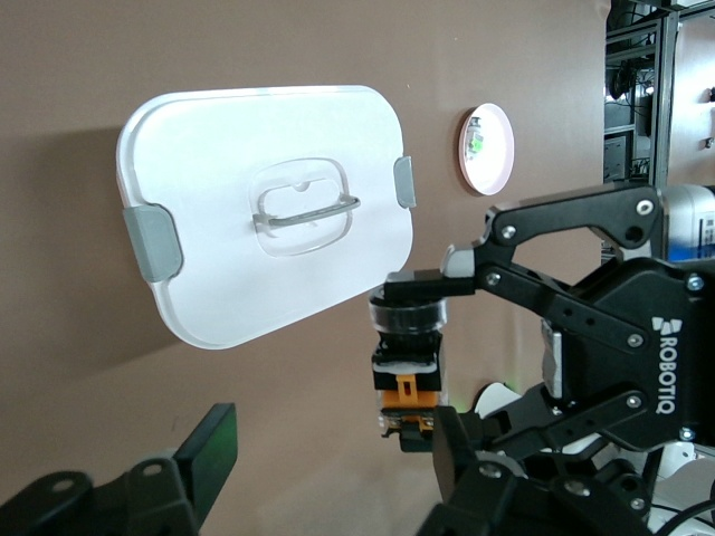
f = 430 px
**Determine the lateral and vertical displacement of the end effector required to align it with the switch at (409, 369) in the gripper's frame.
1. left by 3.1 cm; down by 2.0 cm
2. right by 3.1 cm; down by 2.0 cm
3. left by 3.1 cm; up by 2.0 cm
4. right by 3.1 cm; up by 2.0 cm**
4

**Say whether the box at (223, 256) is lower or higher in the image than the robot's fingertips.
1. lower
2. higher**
2

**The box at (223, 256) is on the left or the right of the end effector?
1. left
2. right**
1

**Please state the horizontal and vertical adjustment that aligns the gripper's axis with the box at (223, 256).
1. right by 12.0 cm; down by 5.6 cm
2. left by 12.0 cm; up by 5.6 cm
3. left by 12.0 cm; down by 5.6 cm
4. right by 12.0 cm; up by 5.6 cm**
2

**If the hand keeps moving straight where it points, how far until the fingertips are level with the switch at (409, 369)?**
1.9 cm

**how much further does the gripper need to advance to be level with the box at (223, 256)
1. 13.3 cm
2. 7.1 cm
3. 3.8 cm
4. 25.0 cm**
4

